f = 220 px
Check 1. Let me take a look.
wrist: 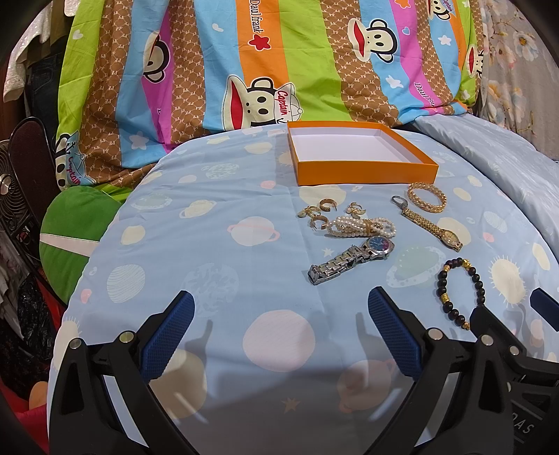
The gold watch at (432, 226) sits 7in from the camera.
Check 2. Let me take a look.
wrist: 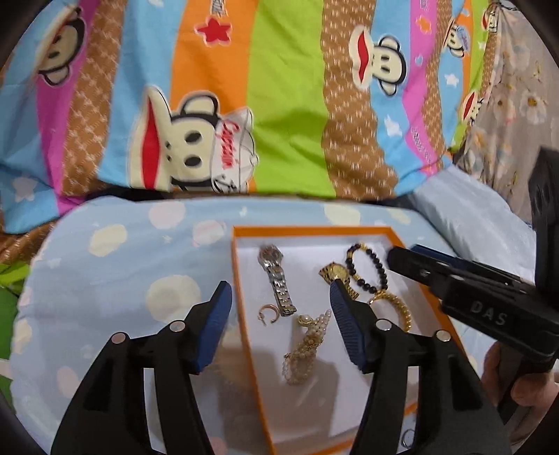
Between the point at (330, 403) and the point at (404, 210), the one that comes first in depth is the point at (330, 403).
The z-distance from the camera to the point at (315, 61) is 13in.
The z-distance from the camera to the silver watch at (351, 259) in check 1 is 6in.
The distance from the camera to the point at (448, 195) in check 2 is 16in.
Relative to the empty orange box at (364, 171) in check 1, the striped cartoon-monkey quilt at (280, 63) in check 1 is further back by 9in.
